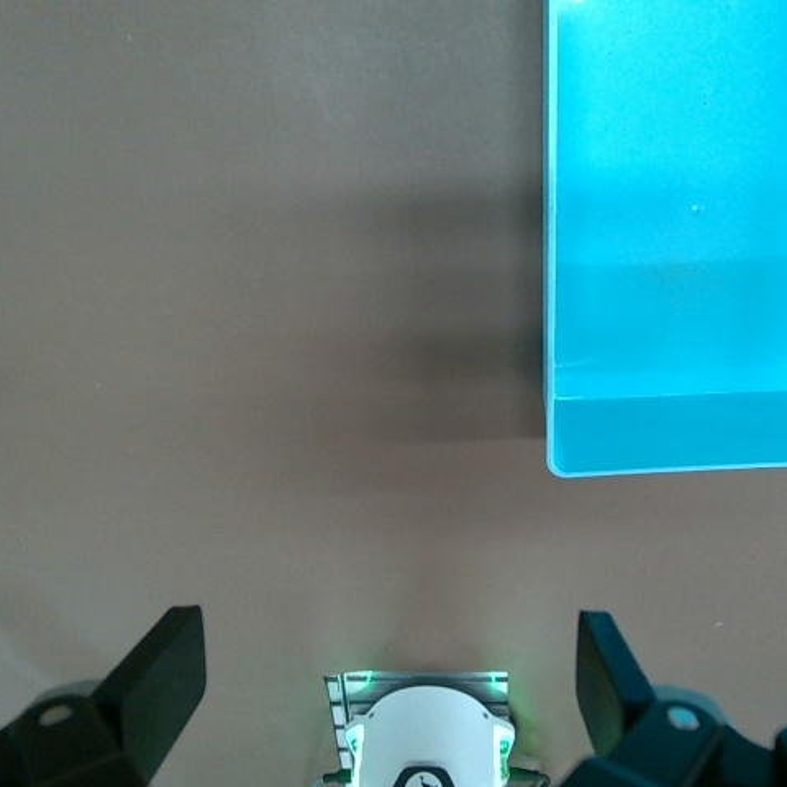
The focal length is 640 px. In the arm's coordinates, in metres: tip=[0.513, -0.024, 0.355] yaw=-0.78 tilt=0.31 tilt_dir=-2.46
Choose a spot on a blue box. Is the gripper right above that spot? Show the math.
Blue box: at (753, 172)
Spot straight below the gripper: (435, 283)
Gap right in the picture ≈ 0.227 m
Gap up in the picture ≈ 0.082 m
Picture right, in the arm's axes = (cos(yaw), sin(yaw)) = (cos(-0.78), sin(-0.78)) = (0.711, -0.703)
Picture up, in the arm's axes = (-sin(yaw), cos(yaw)) = (0.703, 0.711)
Move = gap right · picture right + gap up · picture up = 0.227 · (0.711, -0.703) + 0.082 · (0.703, 0.711) = (0.219, -0.101) m
Target = tip + move = (0.513, -0.024) + (0.219, -0.101) = (0.732, -0.125) m
Distance to move = √(0.219² + (-0.101)²) = 0.241 m
Lined up (within 0.02 m)? 0.241 ≥ 0.02, so no
